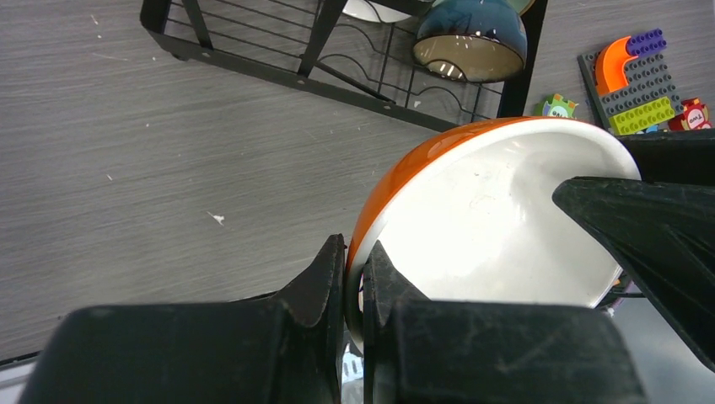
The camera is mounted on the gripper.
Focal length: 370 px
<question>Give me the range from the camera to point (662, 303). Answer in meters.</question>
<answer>0.129 meters or so.</answer>
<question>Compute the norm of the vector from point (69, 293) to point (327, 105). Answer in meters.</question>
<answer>About 0.354 meters, straight-line.</answer>
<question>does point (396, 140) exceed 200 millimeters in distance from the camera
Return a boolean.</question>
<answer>True</answer>
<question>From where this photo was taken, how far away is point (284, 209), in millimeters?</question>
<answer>Somewhere near 436 millimeters.</answer>
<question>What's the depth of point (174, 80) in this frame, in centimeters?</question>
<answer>40.2 centimeters.</answer>
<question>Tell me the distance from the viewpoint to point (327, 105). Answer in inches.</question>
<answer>Approximately 17.4 inches.</answer>
